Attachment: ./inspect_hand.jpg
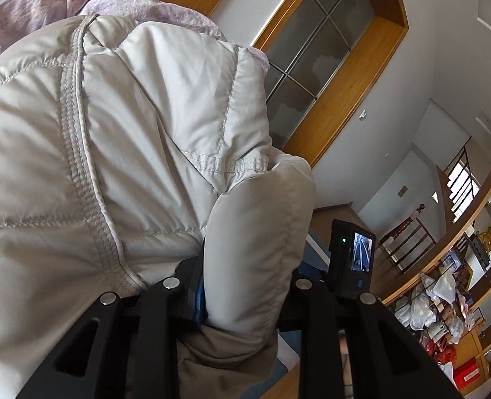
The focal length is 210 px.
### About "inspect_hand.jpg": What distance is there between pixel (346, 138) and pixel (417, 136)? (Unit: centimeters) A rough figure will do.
approximately 322 centimeters

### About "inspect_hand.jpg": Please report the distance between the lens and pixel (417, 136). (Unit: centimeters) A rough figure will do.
approximately 311 centimeters

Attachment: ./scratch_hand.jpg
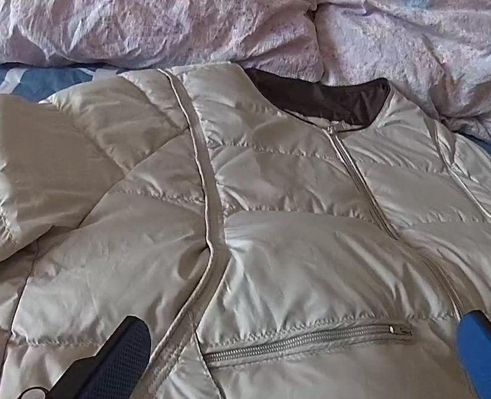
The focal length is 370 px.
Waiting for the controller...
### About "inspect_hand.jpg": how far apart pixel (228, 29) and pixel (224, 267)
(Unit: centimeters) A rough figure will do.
approximately 71 centimeters

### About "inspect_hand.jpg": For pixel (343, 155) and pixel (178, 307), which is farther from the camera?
pixel (343, 155)

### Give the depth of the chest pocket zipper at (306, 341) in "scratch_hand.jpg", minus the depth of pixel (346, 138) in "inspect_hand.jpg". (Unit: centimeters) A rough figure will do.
-134 centimeters

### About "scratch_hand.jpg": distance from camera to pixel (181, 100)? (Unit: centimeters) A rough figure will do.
approximately 36 centimeters

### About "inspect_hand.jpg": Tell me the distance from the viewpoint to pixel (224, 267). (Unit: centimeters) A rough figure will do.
approximately 7 centimeters

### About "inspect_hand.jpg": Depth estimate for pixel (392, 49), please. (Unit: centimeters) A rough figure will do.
approximately 95 centimeters

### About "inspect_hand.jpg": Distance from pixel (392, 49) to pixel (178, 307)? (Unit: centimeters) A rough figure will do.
approximately 177 centimeters

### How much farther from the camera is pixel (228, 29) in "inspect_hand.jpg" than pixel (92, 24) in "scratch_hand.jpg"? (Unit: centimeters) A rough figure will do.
13 centimeters

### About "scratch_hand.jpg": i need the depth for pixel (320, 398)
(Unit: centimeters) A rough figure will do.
approximately 14 centimeters

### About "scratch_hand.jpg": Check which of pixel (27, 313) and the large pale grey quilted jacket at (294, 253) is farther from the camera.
the large pale grey quilted jacket at (294, 253)

